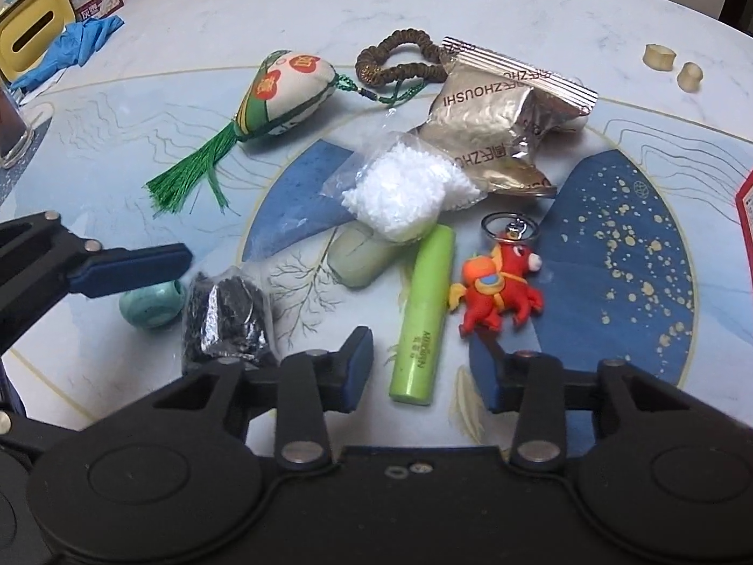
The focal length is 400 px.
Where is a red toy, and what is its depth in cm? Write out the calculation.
Location: (494, 284)
Edge pixels: (449, 293), (527, 283)
Size in pixels = sqrt((527 - 449)^2 + (293 - 283)^2) = 79 px
Real size: about 3.5 cm
Depth = focal length * real size / size in pixels = 400 * 3.5 / 79 = 17.7 cm
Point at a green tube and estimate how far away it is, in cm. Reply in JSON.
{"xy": [414, 374], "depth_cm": 15.1}
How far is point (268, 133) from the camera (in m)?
0.230
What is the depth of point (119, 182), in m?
0.237
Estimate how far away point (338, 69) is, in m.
0.288
